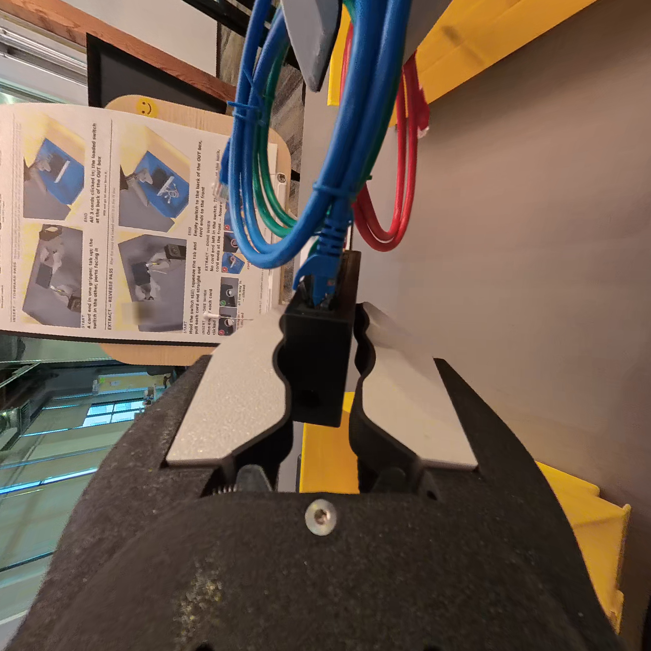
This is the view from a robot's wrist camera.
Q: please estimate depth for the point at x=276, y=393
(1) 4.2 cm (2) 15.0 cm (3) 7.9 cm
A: 3
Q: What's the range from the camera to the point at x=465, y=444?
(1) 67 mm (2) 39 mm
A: 1
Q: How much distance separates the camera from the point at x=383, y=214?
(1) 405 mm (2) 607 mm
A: 1
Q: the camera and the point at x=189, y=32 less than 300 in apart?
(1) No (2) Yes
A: 2
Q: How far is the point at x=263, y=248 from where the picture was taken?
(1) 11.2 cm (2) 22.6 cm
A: 1
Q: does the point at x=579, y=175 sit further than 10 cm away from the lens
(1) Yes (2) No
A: 1
